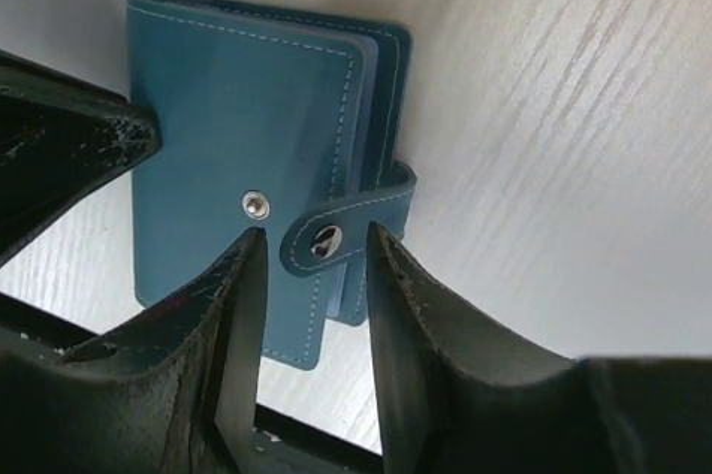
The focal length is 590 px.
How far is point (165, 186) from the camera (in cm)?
18.2
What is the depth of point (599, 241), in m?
0.180
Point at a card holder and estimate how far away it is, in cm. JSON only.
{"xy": [277, 102], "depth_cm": 16.0}
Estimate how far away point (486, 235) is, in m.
0.186
